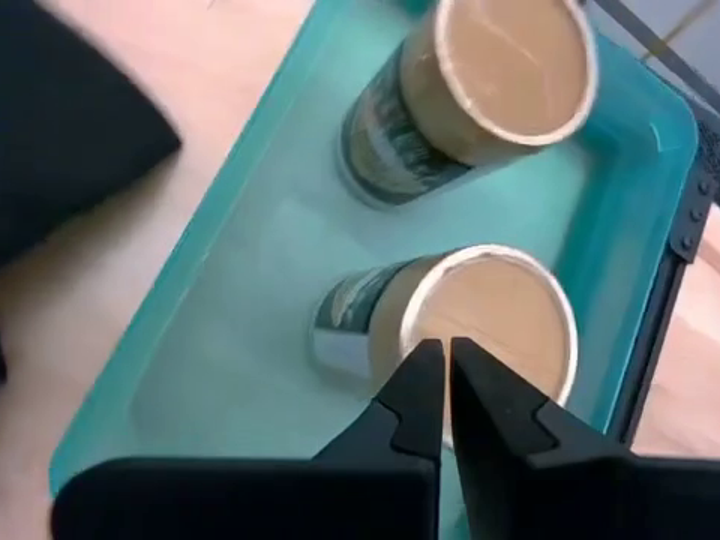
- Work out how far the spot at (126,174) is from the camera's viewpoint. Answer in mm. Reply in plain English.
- The distance from the camera to the spot at (126,174) is 181mm.
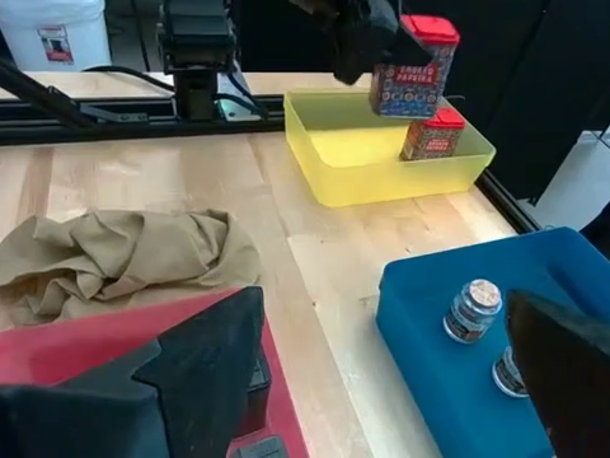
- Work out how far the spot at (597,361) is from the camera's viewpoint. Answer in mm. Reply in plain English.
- The distance from the camera to the spot at (597,361) is 66mm.
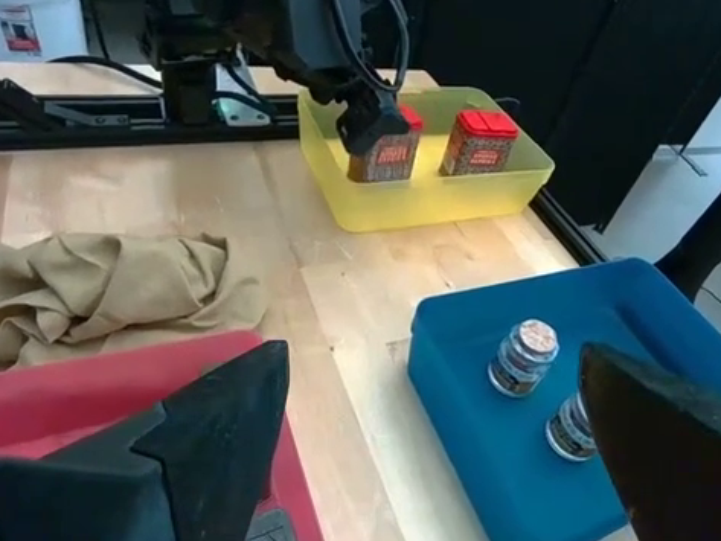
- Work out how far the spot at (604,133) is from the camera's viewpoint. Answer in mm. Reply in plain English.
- The distance from the camera to the spot at (604,133) is 1556mm.
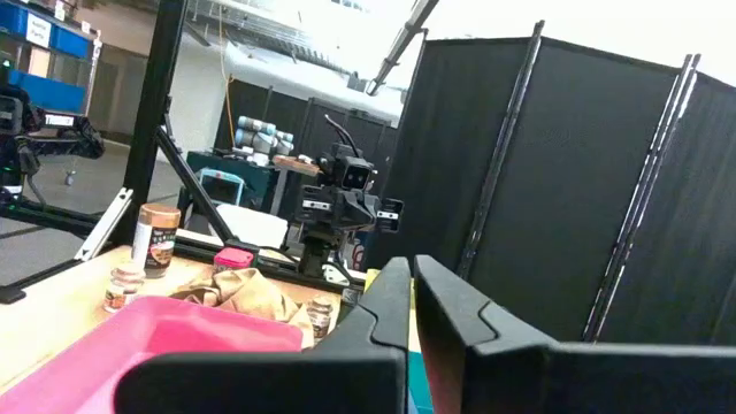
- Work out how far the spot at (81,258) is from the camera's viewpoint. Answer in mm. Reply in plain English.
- The distance from the camera to the spot at (81,258) is 599mm.
